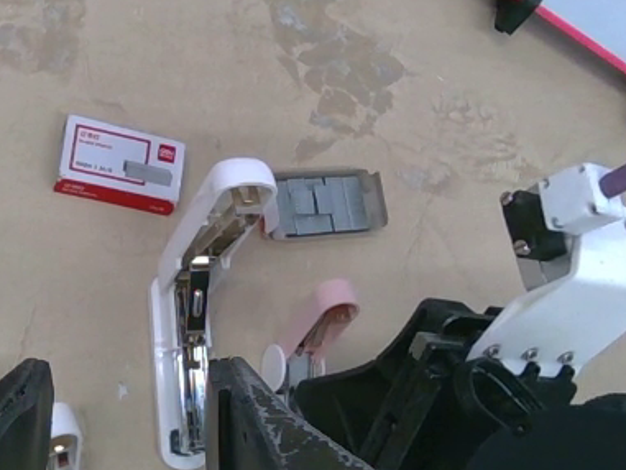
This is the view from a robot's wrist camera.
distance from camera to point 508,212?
27.4 cm

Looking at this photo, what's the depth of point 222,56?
44.3 cm

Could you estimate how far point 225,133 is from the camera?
43.1 cm

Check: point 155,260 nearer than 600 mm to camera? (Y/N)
Y

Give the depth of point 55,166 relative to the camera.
37.2 cm

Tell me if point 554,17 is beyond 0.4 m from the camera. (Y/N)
Y

